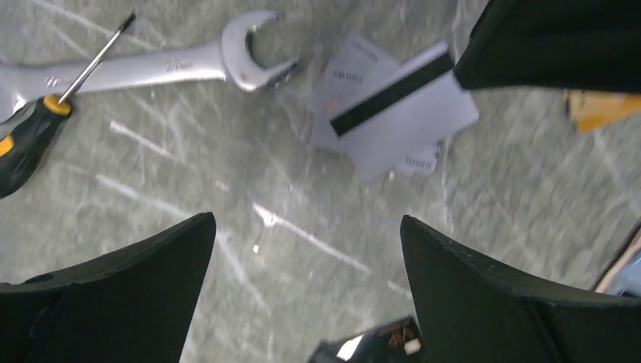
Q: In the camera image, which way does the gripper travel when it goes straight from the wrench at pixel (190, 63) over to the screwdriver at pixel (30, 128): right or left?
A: left
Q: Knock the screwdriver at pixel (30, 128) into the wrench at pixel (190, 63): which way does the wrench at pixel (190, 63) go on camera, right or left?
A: right
